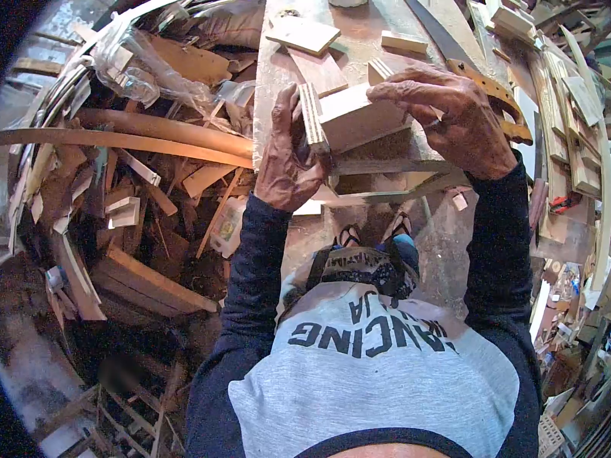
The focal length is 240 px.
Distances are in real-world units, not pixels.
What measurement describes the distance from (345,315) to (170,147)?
3.754 feet

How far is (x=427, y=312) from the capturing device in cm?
30.6

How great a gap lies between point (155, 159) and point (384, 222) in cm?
126.0

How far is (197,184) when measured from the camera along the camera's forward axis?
1210mm

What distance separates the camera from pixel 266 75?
318 millimetres

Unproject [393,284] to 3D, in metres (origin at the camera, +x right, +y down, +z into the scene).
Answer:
(0.152, 0.097, 0.379)

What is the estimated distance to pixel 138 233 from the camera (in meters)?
1.292

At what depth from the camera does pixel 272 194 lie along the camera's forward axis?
26.4cm

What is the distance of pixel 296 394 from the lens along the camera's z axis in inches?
6.19

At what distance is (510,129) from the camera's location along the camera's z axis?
0.214 metres

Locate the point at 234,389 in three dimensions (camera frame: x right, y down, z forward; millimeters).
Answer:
(-69, 143, 169)

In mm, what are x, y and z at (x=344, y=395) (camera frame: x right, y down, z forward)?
(28, 135, 153)

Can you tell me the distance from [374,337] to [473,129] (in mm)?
222

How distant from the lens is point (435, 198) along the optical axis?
1.130m

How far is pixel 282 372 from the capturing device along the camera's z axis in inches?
7.25

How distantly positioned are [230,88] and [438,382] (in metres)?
1.246
